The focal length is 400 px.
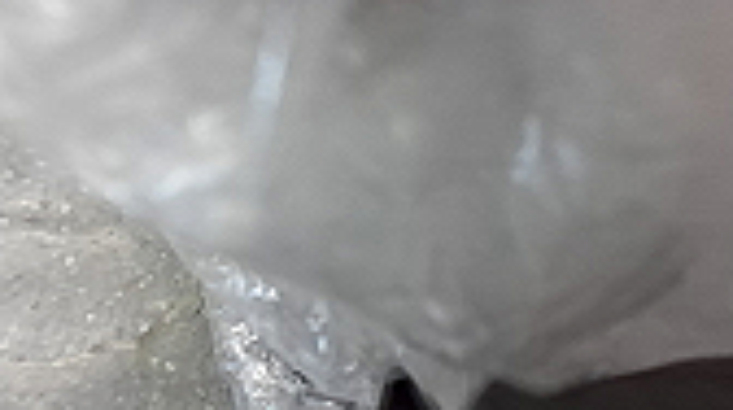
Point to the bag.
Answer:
(359, 163)

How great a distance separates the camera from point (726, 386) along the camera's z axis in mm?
109

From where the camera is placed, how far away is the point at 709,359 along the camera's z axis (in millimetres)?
116
